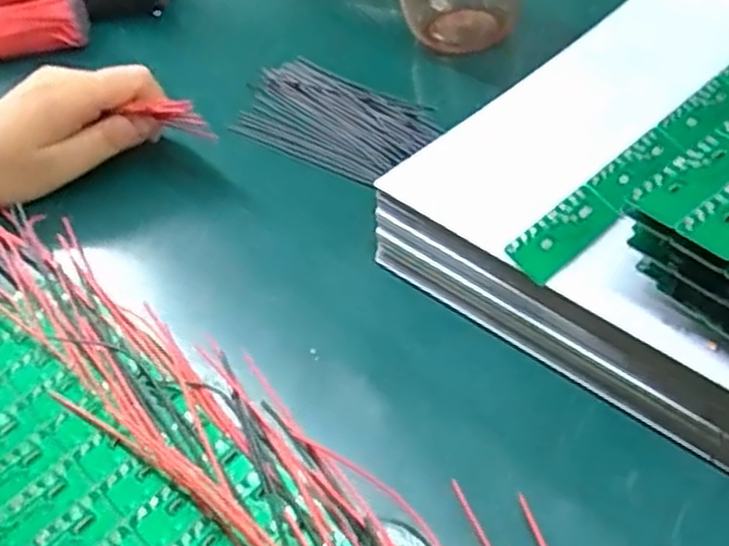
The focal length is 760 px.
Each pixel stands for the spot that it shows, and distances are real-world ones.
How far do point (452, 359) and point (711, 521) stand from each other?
111 millimetres

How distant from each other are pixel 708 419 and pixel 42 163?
34.0cm

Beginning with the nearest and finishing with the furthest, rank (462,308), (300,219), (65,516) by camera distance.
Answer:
(65,516), (462,308), (300,219)

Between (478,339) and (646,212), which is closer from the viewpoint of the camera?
(646,212)

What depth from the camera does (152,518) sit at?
0.273 m

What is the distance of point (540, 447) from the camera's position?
26.6 centimetres

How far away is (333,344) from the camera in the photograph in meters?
0.319

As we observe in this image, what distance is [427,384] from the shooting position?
298mm

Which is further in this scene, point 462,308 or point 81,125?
point 81,125

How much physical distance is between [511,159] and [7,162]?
0.273 metres

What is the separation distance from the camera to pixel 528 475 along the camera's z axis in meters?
0.258

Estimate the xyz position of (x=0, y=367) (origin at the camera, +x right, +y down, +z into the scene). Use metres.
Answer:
(-0.150, 0.039, 0.338)

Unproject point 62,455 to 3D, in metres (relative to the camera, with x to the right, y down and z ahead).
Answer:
(-0.110, 0.067, 0.299)

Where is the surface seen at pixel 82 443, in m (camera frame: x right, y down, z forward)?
(-0.104, 0.063, 0.300)

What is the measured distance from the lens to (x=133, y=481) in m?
0.285

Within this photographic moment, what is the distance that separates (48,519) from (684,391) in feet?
0.731

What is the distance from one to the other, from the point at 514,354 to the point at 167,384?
0.137 m

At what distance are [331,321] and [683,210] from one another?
0.158m

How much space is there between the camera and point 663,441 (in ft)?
0.844

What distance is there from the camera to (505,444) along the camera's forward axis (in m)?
0.271

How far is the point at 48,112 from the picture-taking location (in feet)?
1.326

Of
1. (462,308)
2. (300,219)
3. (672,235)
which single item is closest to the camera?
(672,235)

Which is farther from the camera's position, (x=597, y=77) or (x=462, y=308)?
(x=597, y=77)
